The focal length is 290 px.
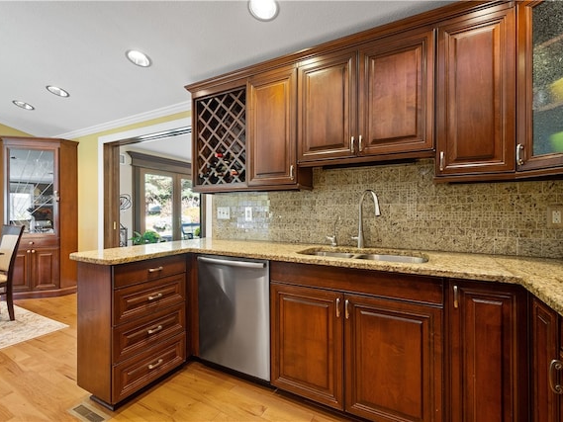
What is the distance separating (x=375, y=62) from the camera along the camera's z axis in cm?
182

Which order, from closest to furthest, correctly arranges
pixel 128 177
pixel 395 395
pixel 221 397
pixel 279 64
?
1. pixel 395 395
2. pixel 221 397
3. pixel 279 64
4. pixel 128 177

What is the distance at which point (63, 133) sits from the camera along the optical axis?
13.7 feet

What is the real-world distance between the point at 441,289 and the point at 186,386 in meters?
1.71

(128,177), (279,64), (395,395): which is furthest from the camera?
(128,177)

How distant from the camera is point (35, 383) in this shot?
189 cm

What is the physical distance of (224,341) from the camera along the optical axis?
201 centimetres

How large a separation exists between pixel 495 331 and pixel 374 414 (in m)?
0.74

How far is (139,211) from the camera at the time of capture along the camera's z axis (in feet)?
16.6

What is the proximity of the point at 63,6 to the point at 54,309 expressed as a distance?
10.5 ft

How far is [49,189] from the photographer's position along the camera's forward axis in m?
3.90

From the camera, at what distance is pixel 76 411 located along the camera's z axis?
1631 millimetres

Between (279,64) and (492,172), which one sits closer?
(492,172)

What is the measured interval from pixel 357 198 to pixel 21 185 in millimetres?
4517

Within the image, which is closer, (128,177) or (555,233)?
(555,233)

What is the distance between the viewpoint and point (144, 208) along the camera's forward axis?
5.16 metres

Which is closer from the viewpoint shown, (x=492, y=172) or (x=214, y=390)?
(x=492, y=172)

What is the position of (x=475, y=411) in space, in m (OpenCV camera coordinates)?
(0.86, 0.90, 1.31)

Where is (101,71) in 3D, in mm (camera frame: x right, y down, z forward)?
(-1742, -1346, 2683)

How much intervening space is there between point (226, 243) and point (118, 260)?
95 centimetres

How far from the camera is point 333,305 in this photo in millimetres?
1624

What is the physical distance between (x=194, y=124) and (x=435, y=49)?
6.19 feet

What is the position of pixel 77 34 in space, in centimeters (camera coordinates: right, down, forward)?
(-166, -144, 225)
